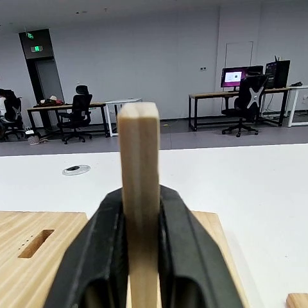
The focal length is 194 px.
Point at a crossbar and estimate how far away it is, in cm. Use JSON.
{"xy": [139, 161], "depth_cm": 6.6}
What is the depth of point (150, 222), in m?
0.071
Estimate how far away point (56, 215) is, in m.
0.182
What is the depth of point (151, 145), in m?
0.065
